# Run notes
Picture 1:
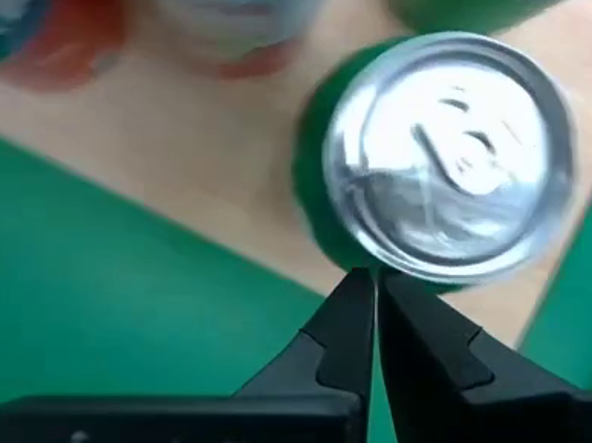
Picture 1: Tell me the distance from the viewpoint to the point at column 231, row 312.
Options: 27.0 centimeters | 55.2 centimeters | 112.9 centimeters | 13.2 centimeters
27.0 centimeters
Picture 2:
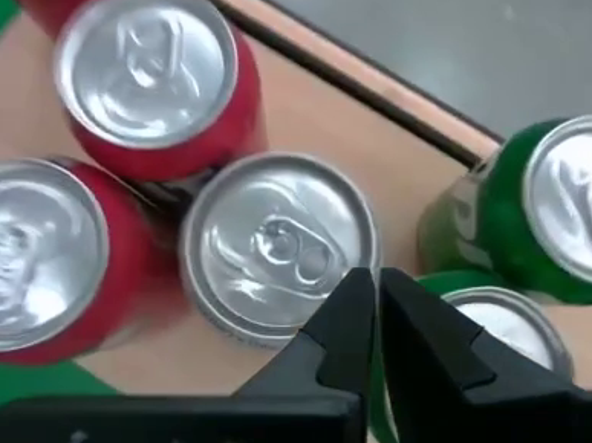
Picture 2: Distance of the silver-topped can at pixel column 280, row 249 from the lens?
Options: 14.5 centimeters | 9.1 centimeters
14.5 centimeters
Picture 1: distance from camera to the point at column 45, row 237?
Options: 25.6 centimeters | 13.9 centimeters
25.6 centimeters
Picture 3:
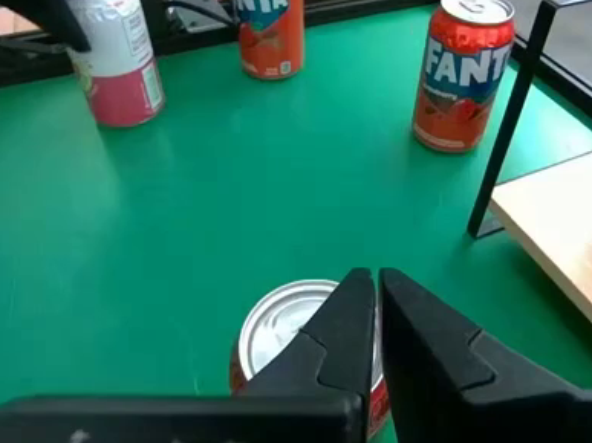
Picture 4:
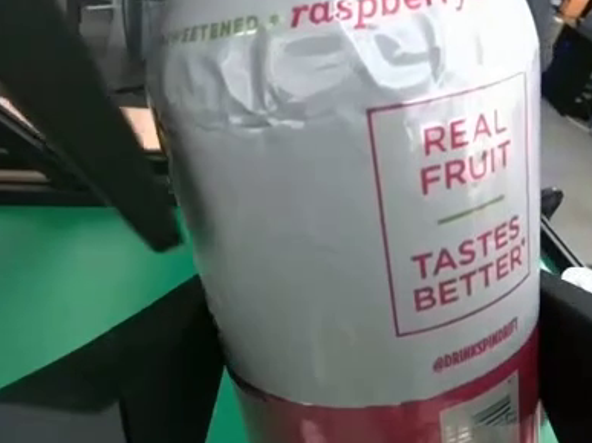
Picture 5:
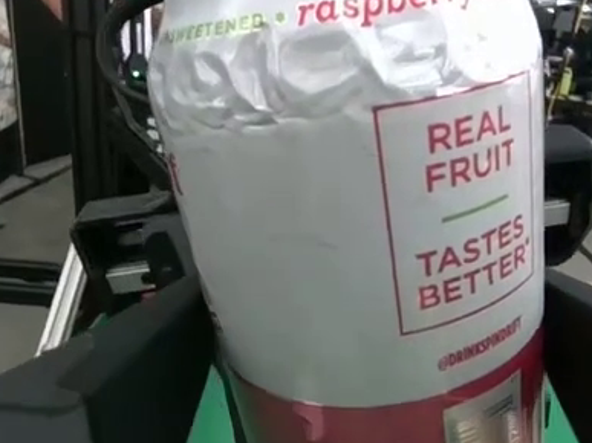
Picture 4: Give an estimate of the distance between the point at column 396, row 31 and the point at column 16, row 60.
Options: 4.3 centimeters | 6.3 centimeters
4.3 centimeters
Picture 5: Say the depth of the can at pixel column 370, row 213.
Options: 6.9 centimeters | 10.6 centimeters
6.9 centimeters
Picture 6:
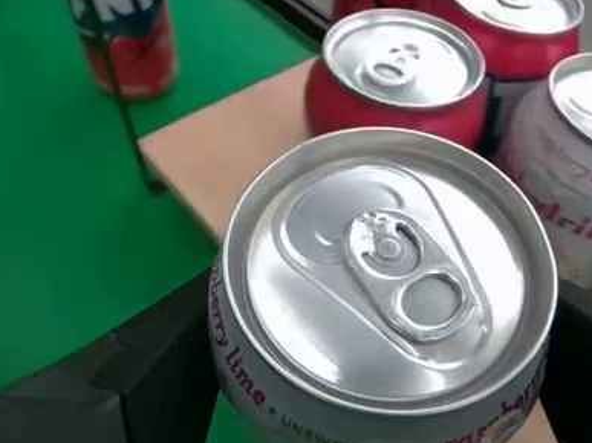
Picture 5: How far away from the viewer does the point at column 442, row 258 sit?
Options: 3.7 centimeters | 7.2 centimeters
7.2 centimeters
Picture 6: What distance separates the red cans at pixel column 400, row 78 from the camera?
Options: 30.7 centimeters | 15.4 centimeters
15.4 centimeters
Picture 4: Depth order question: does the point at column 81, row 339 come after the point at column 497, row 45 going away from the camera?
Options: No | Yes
Yes
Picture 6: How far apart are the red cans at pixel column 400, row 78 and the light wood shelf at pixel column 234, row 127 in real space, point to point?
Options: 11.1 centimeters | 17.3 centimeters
17.3 centimeters
